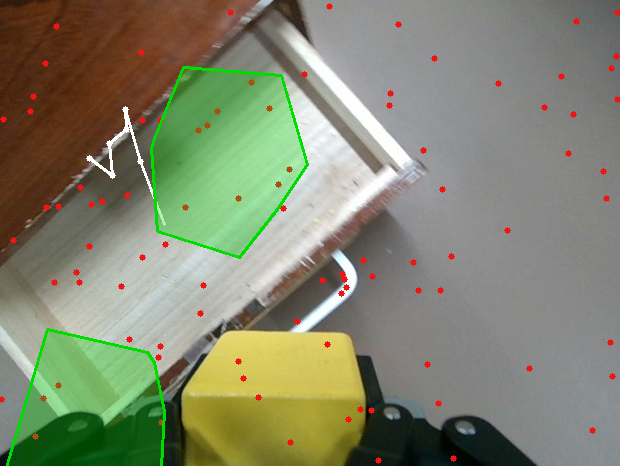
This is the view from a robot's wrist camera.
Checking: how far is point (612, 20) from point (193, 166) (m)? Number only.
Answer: 0.456
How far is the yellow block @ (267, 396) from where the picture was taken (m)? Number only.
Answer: 0.108
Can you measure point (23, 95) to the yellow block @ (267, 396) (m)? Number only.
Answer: 0.278
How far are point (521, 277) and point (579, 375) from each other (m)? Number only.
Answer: 0.116
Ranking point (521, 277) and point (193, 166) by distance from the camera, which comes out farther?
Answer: point (521, 277)
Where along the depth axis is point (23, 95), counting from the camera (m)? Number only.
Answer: 0.270
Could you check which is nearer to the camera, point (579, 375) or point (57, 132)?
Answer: point (57, 132)
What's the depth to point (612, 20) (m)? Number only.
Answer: 0.417
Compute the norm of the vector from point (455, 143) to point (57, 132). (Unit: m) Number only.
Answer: 0.368
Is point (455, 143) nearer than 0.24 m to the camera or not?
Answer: No.
